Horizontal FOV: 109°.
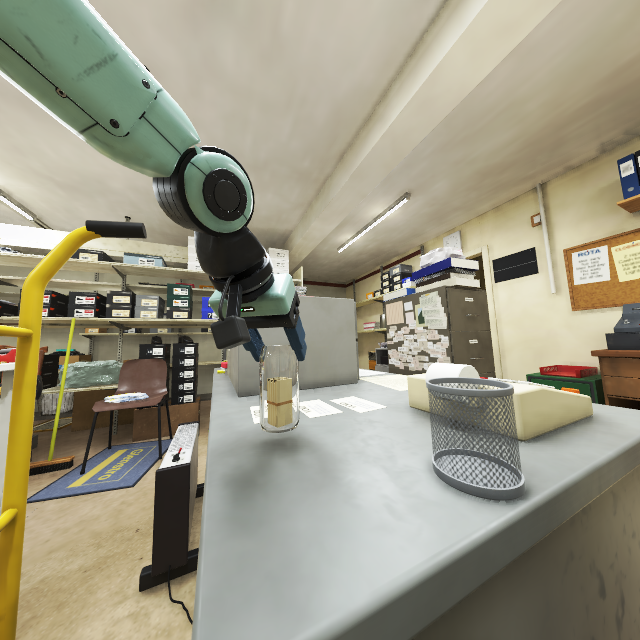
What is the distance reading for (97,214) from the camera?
2588 millimetres

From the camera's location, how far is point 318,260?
423.7cm

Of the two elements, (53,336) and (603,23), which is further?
(53,336)

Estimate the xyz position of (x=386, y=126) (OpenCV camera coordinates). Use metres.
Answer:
(0.411, -1.196, 1.406)

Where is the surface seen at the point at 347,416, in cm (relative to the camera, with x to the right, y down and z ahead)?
(5.5, 19.3, 45.5)

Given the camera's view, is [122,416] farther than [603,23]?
Yes

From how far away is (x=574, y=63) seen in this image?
1.297 m

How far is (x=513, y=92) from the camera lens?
144.0 centimetres

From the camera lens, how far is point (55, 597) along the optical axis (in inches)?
32.54

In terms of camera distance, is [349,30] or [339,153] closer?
[349,30]

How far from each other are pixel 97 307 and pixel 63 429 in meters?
1.630

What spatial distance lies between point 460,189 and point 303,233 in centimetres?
172.6

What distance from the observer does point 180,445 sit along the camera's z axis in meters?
1.093

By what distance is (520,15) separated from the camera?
3.038 ft

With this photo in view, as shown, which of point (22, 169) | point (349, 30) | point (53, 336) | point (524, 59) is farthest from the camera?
point (53, 336)

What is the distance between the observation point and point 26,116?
1492 millimetres

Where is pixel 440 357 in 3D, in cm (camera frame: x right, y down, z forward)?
(86.0, 26.8, 162.3)

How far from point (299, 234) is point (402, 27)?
1.903 meters

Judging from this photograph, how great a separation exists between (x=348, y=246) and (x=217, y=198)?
12.107ft

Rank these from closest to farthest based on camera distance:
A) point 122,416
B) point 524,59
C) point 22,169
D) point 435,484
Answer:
point 435,484 < point 524,59 < point 22,169 < point 122,416

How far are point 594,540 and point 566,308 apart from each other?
274.2 cm

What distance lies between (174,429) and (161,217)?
239.4cm

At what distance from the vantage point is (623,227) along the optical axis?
1842mm
